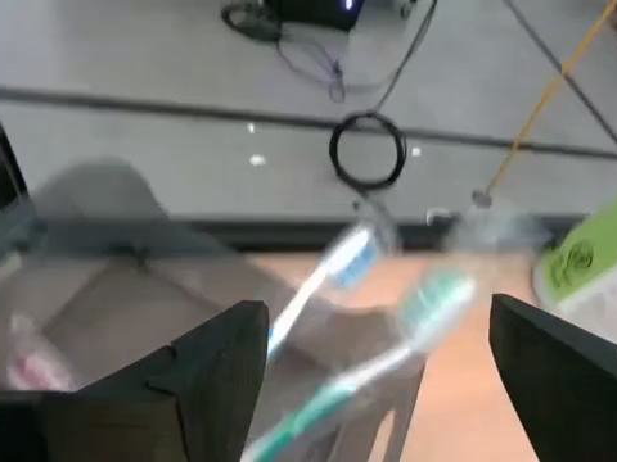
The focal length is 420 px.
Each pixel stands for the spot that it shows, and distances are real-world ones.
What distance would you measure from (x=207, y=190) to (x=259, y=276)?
1229mm

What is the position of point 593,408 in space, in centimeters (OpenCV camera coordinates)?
(4.7, 3.0, 6.5)

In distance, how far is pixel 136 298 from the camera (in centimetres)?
26.2

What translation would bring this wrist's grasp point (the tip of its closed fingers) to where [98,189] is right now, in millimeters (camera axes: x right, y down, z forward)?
(-123, -41, 109)

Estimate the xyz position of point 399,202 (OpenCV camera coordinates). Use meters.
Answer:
(0.352, -0.112, 1.594)

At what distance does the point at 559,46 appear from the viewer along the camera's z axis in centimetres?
300.2

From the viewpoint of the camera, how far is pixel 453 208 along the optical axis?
64.81 inches

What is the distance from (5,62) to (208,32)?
0.804m

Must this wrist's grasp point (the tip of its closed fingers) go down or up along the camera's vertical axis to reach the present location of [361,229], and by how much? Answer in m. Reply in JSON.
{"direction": "up", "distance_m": 0.021}

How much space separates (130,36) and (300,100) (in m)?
0.753

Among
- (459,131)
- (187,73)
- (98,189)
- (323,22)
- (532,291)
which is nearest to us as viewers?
(98,189)

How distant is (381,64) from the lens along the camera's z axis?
2.187 m

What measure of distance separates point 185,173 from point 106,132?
0.308m

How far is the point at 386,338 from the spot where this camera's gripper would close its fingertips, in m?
0.114

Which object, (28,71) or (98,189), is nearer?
(98,189)

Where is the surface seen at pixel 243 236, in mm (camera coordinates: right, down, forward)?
(-44, 4, 288)

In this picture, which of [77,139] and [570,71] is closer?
[77,139]

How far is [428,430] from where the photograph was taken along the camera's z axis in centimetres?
25.4

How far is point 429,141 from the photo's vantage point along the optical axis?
1877 mm

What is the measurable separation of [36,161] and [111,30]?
782mm

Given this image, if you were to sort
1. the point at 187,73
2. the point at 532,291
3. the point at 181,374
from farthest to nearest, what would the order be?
1. the point at 187,73
2. the point at 532,291
3. the point at 181,374

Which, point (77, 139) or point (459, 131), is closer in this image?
point (77, 139)

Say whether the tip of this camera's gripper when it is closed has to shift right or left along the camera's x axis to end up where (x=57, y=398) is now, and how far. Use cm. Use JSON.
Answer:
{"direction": "left", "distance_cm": 4.1}

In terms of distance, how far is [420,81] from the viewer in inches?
86.23

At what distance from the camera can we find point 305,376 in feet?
0.838

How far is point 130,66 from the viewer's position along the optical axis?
1692 millimetres

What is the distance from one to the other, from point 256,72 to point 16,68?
0.874 metres
